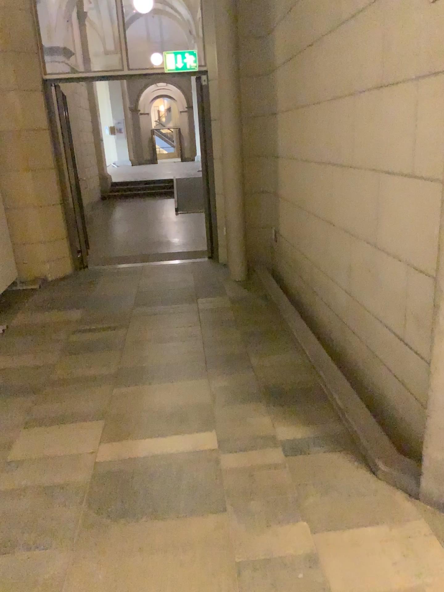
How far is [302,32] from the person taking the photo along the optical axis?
11.8 ft

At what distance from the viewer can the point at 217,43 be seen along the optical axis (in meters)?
4.59

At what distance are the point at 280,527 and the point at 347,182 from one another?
6.61 feet

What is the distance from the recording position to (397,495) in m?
2.02

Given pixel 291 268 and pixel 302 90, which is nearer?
pixel 302 90

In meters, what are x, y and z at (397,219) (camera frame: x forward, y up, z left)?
(2.35, 0.33, -0.85)

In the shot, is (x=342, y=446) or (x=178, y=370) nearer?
(x=342, y=446)

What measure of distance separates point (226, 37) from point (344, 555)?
172 inches

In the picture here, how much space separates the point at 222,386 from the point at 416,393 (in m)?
1.17

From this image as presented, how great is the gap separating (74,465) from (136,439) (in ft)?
1.07

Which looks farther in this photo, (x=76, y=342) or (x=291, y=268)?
(x=291, y=268)

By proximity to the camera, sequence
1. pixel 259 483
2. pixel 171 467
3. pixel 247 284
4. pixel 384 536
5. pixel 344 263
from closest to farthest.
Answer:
pixel 384 536, pixel 259 483, pixel 171 467, pixel 344 263, pixel 247 284

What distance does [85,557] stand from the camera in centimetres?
181

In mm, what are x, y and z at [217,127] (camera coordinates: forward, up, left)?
(4785, 1582, 35)

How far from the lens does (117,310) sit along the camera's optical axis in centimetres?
444

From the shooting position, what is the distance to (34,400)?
2.97 m

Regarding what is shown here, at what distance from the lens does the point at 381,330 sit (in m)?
2.66

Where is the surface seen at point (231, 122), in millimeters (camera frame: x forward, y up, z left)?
(4777, 1624, -100)

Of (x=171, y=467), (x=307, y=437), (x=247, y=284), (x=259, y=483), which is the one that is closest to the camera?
(x=259, y=483)

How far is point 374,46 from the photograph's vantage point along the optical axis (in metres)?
2.42

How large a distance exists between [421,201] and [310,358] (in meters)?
1.47

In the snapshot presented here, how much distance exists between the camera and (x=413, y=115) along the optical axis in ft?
6.89

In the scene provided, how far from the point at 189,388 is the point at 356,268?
49.3 inches
